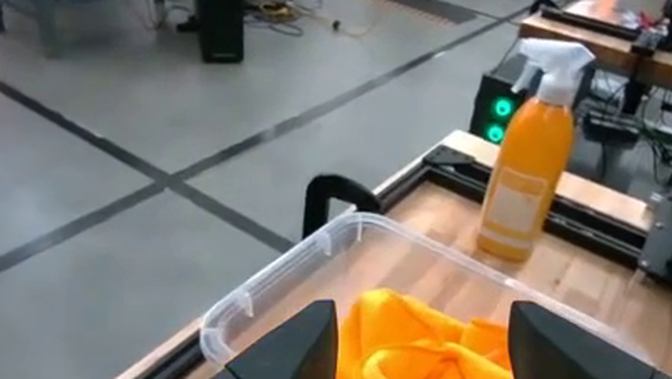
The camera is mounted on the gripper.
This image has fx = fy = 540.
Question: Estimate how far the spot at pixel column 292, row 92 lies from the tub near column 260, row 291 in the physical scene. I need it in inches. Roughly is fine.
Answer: Best guess: 114 inches.

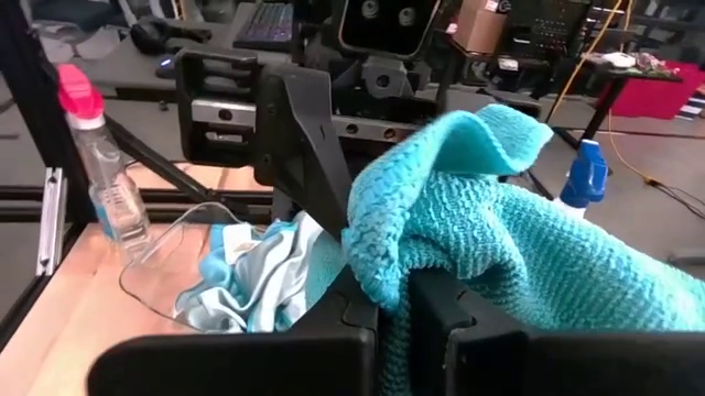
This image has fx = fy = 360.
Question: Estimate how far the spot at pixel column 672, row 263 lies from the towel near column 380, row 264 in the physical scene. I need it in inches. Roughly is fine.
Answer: Best guess: 102 inches.

